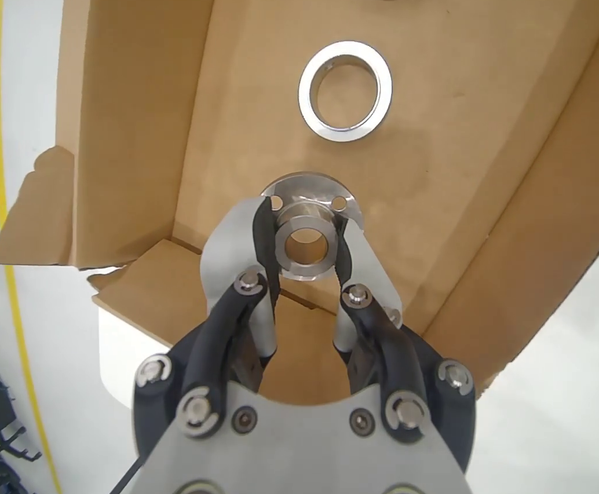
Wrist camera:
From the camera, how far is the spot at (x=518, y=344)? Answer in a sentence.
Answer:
It's 10.9 cm away.
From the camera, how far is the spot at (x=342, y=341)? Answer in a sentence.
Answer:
It's 9.3 cm away.
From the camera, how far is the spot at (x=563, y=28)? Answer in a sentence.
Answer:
It's 10.7 cm away.
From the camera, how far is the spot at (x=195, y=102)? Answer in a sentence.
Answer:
It's 17.8 cm away.
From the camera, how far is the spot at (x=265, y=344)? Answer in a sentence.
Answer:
It's 9.8 cm away.
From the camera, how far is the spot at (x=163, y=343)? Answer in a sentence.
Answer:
It's 17.2 cm away.
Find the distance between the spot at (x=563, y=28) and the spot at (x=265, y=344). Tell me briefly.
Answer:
About 18.9 cm apart.
